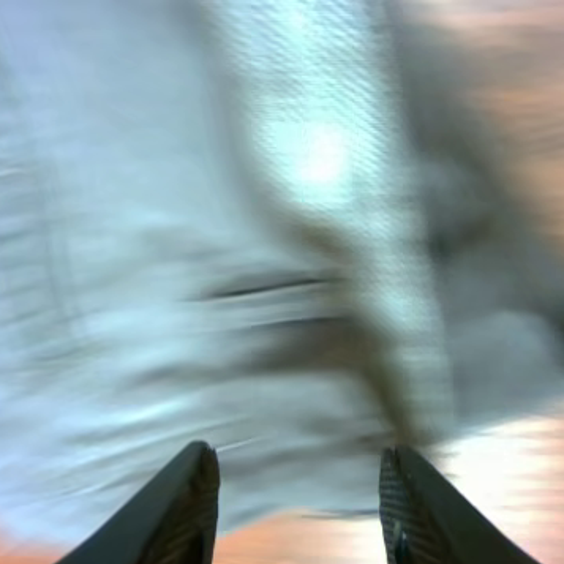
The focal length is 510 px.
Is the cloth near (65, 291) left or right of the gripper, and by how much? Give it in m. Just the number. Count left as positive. +0.098
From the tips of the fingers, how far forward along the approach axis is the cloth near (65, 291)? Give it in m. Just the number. 0.121
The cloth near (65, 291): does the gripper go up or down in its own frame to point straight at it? down
